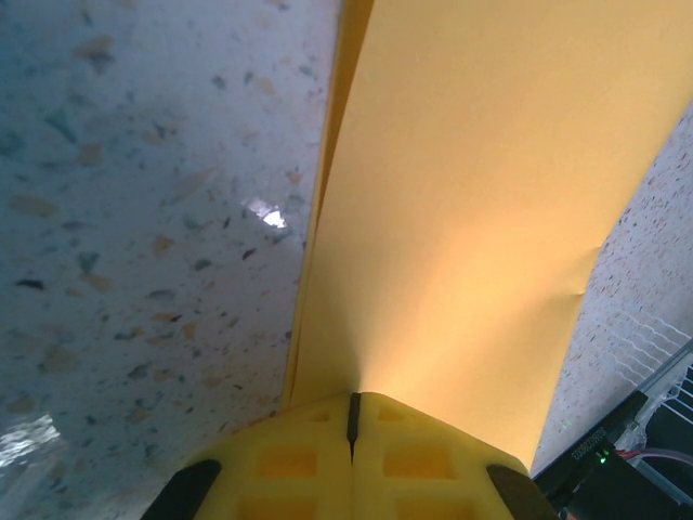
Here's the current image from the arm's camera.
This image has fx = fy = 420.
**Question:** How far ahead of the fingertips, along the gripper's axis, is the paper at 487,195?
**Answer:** About 11 mm.

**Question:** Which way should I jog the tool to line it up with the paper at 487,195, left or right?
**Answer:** Going by the photo, right.

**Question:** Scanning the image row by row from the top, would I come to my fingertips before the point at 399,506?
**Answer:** Yes.

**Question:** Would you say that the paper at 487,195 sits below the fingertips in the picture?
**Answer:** No.

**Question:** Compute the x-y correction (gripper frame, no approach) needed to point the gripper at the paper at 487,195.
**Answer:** Shift 26 mm right and 47 mm up.

